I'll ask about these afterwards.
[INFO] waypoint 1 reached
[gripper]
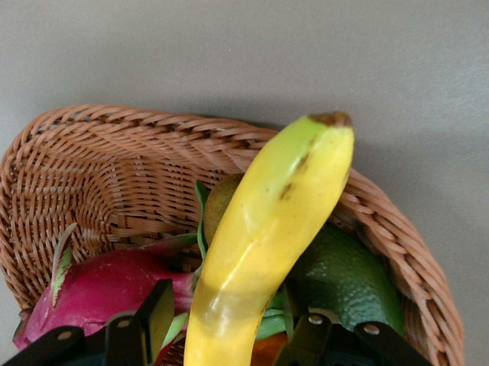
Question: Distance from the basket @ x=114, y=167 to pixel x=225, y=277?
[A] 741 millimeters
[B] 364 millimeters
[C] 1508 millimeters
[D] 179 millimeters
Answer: D

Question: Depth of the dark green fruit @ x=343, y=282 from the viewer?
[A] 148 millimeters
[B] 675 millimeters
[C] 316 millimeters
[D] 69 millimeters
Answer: A

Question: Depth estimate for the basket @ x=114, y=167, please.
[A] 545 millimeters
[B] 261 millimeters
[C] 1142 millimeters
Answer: B

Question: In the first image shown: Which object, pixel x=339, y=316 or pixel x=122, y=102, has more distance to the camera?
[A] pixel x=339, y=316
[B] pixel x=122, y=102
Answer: B

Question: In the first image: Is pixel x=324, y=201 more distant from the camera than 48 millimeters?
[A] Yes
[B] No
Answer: A

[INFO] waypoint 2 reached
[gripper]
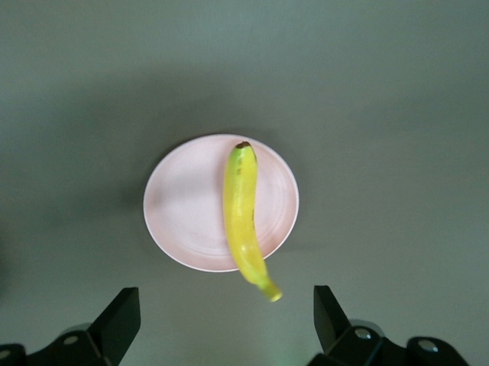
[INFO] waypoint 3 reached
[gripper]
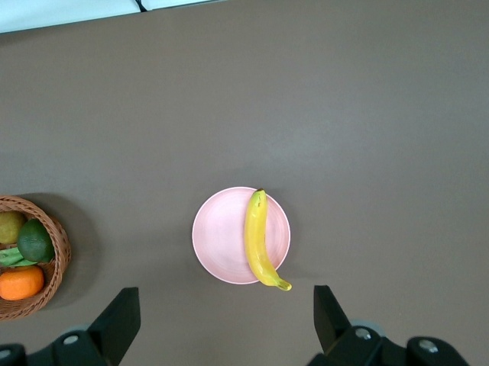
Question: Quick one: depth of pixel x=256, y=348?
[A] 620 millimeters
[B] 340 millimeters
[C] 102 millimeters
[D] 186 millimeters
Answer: A

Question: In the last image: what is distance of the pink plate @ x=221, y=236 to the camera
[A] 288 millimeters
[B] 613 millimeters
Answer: B

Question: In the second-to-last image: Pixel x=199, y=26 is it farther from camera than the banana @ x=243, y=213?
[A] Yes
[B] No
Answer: B

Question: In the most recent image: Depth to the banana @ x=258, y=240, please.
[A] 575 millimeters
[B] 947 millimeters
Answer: A

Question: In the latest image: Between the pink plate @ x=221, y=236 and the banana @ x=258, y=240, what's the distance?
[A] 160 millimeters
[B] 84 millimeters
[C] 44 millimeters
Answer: B

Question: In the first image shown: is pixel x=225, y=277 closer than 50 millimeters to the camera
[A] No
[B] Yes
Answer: A

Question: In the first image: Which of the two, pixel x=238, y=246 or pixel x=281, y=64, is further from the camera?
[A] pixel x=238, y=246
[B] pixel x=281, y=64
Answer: B

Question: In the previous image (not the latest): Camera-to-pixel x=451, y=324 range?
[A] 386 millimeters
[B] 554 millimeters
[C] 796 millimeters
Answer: B

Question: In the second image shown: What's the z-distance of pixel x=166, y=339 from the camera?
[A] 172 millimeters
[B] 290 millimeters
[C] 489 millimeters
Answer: C

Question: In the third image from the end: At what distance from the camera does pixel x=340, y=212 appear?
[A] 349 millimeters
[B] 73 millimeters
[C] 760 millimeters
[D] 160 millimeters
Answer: D

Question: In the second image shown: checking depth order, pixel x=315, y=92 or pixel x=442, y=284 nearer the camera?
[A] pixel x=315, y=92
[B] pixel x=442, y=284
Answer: A

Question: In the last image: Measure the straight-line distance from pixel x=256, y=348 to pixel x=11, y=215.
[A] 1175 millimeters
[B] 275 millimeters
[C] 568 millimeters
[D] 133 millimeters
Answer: C

